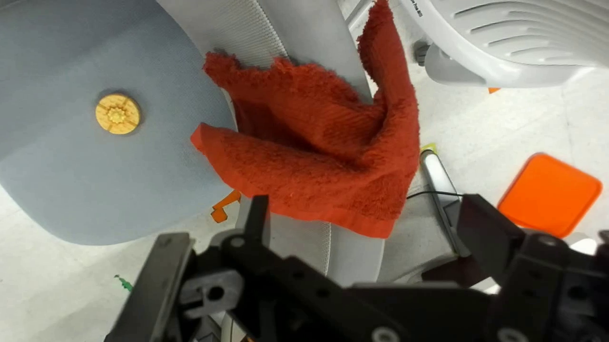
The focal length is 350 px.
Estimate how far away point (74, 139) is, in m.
0.650
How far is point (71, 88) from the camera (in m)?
0.620
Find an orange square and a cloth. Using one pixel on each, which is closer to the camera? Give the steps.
Orange square: pixel (549, 195), depth ≈ 136.9 cm
Cloth: pixel (323, 161), depth ≈ 25.2 cm
Comparison: 25.2 < 136.9
Closer: cloth
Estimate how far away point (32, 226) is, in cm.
116.6
